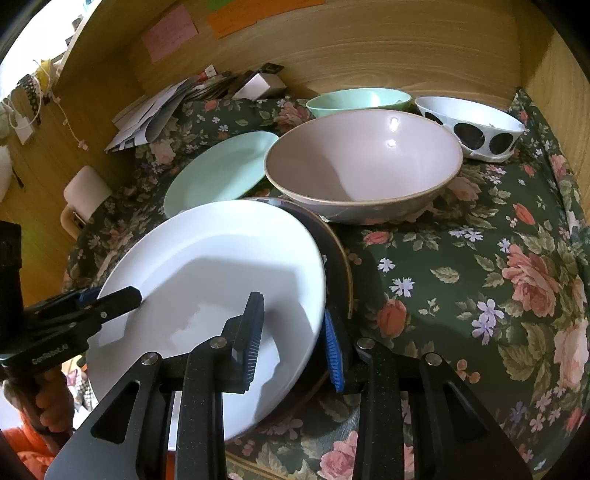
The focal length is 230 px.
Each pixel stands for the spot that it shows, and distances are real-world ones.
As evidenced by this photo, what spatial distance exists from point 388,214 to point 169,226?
183 millimetres

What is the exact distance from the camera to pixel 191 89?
28.5 centimetres

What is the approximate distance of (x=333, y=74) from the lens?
29.5 centimetres

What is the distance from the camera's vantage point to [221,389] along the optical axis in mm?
62

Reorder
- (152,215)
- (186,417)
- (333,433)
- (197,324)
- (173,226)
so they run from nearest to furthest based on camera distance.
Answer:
(186,417)
(333,433)
(197,324)
(173,226)
(152,215)

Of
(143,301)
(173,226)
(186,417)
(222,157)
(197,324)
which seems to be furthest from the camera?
(222,157)

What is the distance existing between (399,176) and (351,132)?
0.070 metres

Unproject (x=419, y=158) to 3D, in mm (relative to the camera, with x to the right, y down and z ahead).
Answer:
(118, -78, 171)

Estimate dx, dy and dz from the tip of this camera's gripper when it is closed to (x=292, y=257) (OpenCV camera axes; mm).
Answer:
(1, -29, 10)

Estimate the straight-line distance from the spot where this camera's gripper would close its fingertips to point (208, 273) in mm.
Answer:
73

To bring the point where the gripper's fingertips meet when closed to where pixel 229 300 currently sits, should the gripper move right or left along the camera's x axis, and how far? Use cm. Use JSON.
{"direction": "left", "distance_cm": 4.1}

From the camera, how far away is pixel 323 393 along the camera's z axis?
107 mm

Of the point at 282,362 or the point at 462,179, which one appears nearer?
the point at 282,362

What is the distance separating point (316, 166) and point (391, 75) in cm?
24.2

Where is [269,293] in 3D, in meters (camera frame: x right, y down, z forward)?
(-0.012, 0.029, 0.136)

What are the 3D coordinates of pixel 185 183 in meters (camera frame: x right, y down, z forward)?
(-0.164, -0.096, 0.322)

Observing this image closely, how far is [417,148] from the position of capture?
172 mm

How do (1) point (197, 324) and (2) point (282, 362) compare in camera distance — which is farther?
(1) point (197, 324)

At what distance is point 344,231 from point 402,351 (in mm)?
99

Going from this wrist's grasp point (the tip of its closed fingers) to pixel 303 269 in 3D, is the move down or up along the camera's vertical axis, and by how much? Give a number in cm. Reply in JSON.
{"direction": "up", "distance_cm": 2.3}

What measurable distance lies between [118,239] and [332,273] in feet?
1.194

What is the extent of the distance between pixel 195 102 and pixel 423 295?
0.375m

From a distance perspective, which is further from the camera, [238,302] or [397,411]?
[238,302]

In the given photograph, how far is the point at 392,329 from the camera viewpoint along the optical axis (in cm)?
11.4

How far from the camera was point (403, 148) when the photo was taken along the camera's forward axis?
186 mm

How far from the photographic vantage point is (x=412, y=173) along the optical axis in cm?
17.5

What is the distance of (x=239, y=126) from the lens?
0.313 m
